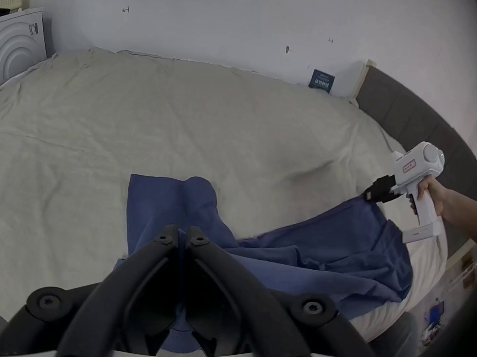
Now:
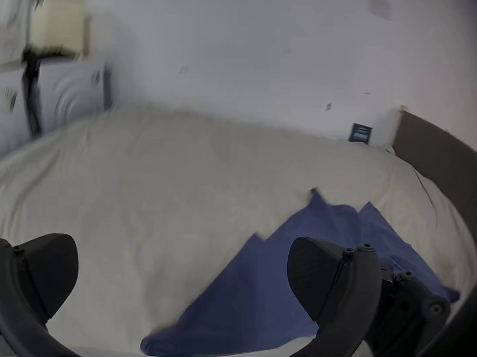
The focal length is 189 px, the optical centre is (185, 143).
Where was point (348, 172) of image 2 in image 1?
[304, 116]
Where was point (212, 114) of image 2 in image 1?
[158, 55]
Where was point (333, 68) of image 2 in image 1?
[295, 10]
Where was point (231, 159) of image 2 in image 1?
[166, 97]
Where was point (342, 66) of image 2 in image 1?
[305, 9]
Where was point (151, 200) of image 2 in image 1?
[66, 147]
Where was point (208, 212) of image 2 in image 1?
[127, 157]
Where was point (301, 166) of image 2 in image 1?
[249, 106]
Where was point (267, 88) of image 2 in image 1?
[218, 26]
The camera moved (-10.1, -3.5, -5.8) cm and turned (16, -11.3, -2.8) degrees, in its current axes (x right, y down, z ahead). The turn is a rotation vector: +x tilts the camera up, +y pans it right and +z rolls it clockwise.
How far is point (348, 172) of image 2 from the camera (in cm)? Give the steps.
Same point in image 1: (304, 116)
Lens distortion: too large to triangulate
Depth ≈ 57.2 cm
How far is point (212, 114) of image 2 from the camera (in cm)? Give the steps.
Same point in image 1: (158, 55)
Lens distortion: too large to triangulate
Depth ≈ 123.3 cm
